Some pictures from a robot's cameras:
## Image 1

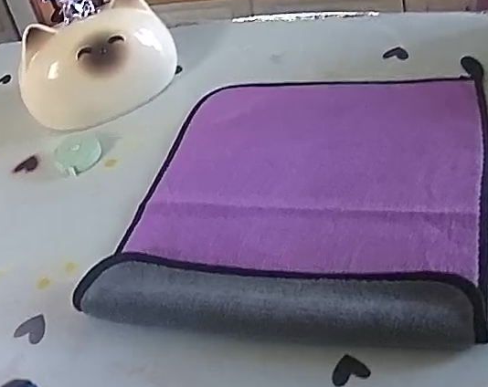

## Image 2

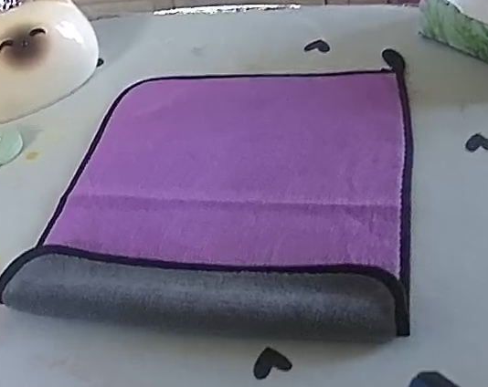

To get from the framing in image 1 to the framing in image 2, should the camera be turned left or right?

right

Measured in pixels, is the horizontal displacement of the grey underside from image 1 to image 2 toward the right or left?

left

